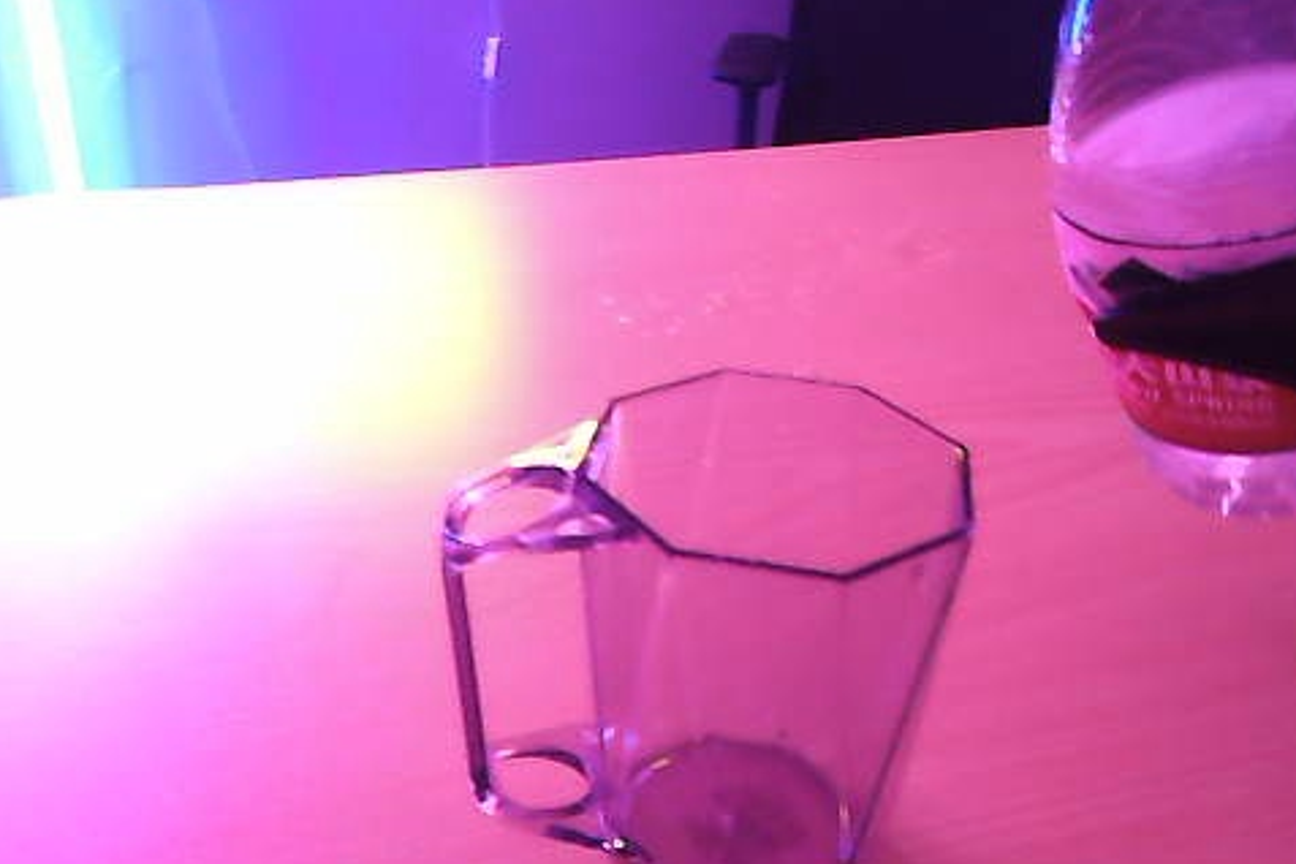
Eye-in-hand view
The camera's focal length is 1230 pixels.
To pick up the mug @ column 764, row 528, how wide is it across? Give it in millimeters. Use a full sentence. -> The real width of the mug @ column 764, row 528 is roughly 98 millimeters.
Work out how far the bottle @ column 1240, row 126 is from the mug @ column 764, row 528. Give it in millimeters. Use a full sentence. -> The distance from the bottle @ column 1240, row 126 to the mug @ column 764, row 528 is 131 millimeters.
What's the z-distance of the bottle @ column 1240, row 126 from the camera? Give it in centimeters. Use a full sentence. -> The camera is separated from the bottle @ column 1240, row 126 by 25.4 centimeters.
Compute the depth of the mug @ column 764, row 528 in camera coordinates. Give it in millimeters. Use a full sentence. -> The range from the camera to the mug @ column 764, row 528 is 292 millimeters.
